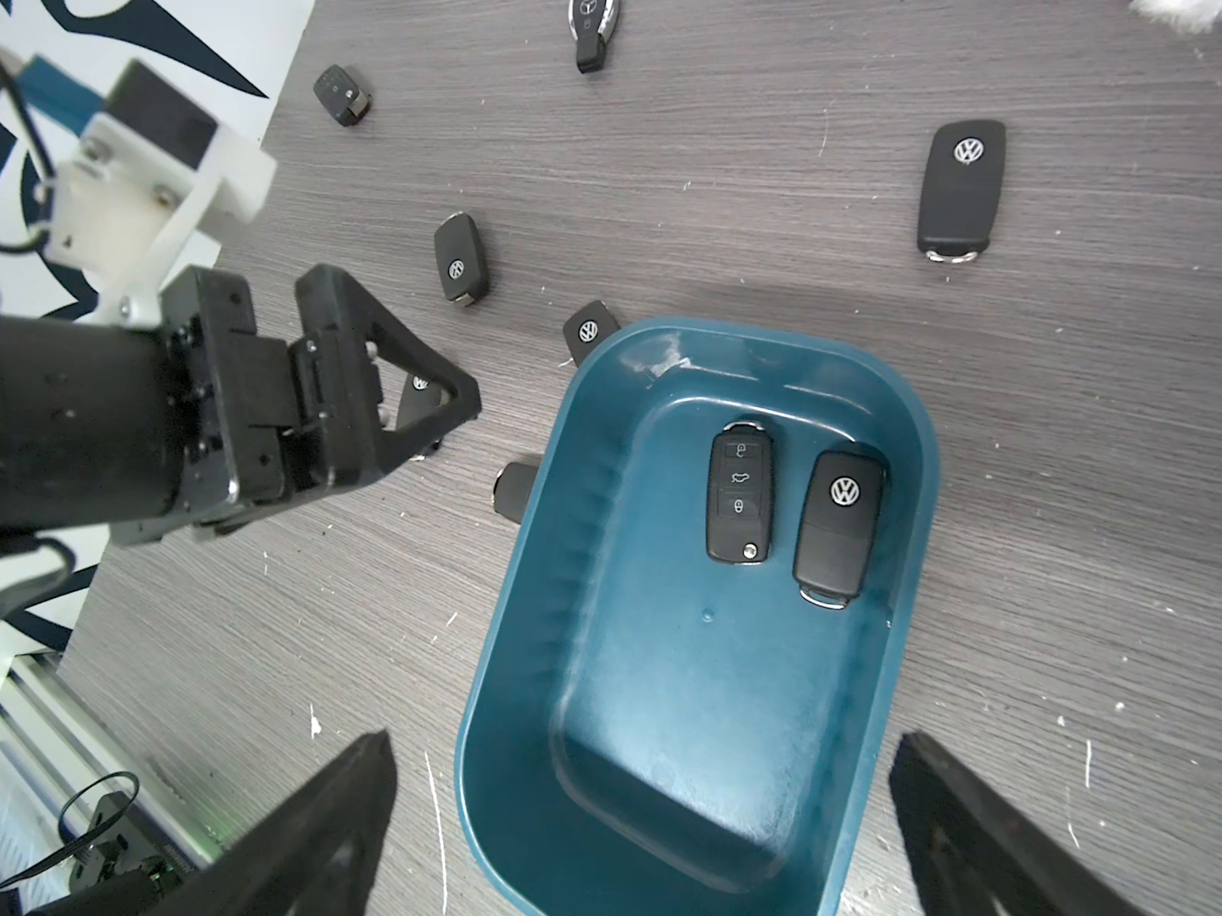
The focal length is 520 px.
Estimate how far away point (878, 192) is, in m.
0.287
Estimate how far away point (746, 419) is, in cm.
28.2
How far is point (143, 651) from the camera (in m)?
0.445
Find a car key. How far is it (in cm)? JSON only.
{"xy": [842, 503], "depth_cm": 23.6}
